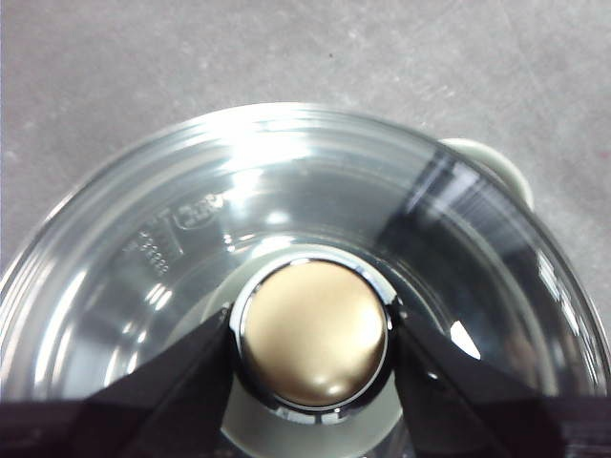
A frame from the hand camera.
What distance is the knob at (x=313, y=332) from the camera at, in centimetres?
The depth is 10.5 cm.
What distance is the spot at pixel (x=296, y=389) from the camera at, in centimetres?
The depth is 10.1 cm.
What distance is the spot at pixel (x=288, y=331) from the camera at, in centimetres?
The depth is 10.5 cm.
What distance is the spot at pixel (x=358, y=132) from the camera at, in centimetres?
The depth is 21.6 cm.
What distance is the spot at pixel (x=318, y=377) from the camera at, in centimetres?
The depth is 10.1 cm.
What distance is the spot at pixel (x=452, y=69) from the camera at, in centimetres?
The depth is 44.0 cm.
